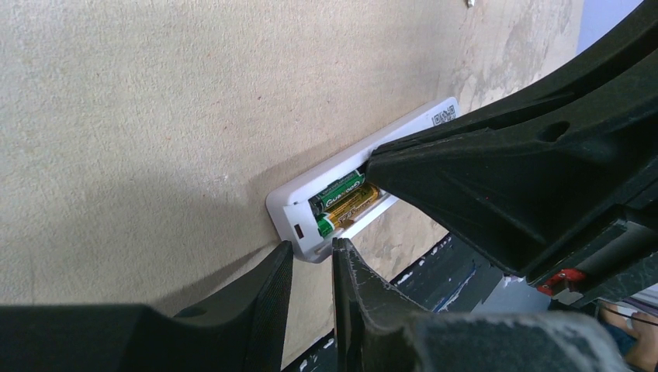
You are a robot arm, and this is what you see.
Say which is nearer to the lens: the surface at (408, 291) or the surface at (611, 270).
the surface at (611, 270)
Does the surface at (219, 166) appear deeper in the image than the surface at (157, 60)?
yes
I'd like the distance from the camera to the surface at (501, 179).
roughly 12.6 cm
distance camera the surface at (641, 40)
roughly 10.0 cm
What's the distance from my viewpoint to the surface at (479, 251)?
roughly 14.4 cm
what is distance between the surface at (157, 60) and the surface at (641, 40)
roughly 15.1 cm
